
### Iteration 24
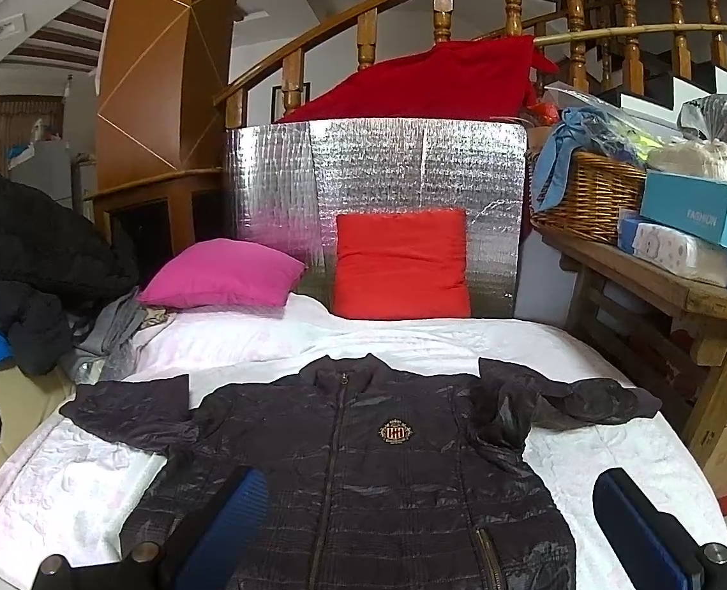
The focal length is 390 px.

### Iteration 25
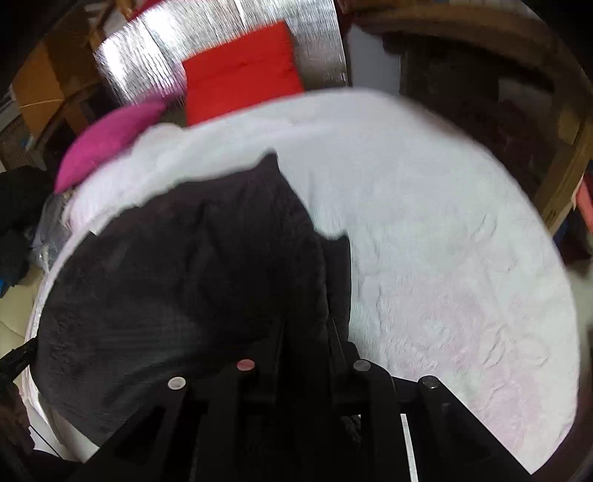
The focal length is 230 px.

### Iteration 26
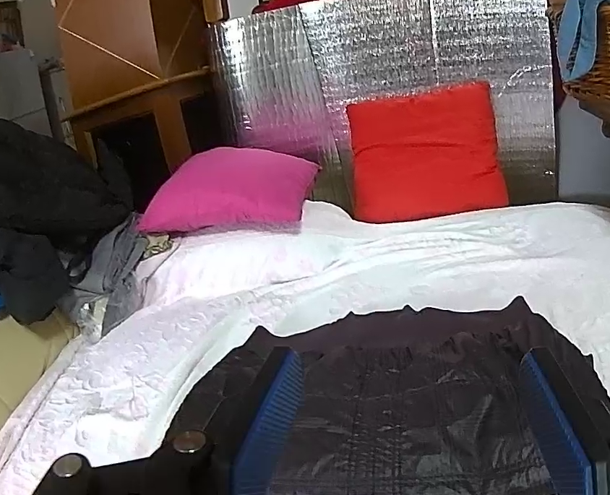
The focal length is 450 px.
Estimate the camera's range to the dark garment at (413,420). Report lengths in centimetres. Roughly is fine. 42
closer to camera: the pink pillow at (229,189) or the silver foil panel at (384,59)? pink pillow
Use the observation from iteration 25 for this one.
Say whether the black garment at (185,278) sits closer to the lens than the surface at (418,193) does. Yes
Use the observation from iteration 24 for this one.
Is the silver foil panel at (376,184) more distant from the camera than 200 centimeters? No
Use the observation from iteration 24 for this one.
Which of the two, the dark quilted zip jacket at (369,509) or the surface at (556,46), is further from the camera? surface at (556,46)
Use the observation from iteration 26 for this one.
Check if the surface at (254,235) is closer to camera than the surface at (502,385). No
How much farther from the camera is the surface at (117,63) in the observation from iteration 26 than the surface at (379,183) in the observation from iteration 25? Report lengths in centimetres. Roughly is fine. 88
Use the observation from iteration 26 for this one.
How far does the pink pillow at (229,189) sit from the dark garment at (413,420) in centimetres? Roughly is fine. 70
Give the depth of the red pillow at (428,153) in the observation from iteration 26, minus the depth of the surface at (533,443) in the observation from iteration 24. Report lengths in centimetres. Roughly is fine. 59
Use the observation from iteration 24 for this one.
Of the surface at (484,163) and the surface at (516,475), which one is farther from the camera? surface at (484,163)
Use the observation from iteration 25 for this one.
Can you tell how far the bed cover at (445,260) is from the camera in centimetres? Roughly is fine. 18
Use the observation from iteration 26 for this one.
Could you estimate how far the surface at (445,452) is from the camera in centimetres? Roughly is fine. 38
